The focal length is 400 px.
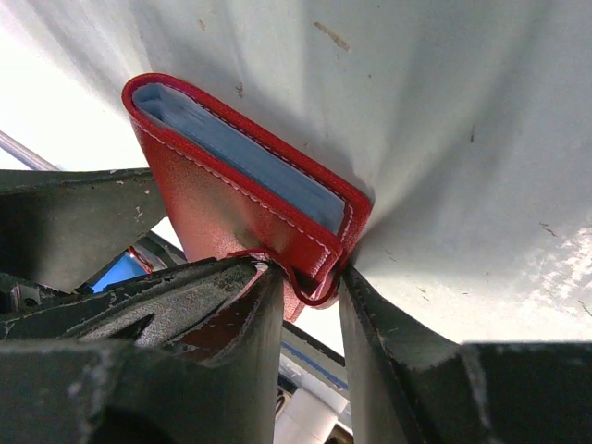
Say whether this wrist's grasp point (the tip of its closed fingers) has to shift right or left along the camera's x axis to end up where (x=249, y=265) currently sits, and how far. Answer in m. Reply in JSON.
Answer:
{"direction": "left", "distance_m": 0.021}

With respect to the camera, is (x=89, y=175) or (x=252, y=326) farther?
(x=89, y=175)

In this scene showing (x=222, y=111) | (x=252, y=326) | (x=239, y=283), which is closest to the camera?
(x=252, y=326)

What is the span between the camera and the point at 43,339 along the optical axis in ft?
0.330

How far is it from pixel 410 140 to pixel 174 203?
0.298 ft

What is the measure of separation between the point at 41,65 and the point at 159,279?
0.445 feet

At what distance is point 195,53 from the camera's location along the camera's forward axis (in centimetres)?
9.9

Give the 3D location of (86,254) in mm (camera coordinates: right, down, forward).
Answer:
(-85, 13, 164)

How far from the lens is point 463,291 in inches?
4.21

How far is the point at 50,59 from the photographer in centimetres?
17.1

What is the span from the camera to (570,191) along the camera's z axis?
0.062 metres

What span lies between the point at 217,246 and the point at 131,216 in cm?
4.2

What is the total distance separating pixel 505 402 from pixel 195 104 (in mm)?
104

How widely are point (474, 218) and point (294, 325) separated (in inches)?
9.12

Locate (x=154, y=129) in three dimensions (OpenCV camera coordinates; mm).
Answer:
(-39, -25, 110)

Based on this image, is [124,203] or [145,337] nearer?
[145,337]

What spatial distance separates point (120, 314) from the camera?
10.9 cm

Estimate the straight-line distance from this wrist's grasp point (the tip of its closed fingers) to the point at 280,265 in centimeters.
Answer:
2.4

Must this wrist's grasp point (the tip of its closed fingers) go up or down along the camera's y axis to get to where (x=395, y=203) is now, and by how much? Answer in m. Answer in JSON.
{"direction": "up", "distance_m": 0.022}

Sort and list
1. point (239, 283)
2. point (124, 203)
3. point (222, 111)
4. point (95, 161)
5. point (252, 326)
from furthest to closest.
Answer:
point (95, 161) > point (124, 203) > point (239, 283) > point (222, 111) > point (252, 326)

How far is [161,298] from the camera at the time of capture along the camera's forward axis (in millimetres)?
114

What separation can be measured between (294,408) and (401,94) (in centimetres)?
60.1

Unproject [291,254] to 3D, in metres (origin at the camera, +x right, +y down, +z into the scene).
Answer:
(-0.001, 0.010, 0.119)

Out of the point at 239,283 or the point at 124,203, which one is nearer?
the point at 239,283

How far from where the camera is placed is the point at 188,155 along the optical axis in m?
0.109

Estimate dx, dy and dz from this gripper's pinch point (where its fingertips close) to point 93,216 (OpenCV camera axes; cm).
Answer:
(-8.3, -2.0, 0.5)

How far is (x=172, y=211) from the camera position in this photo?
0.484 ft
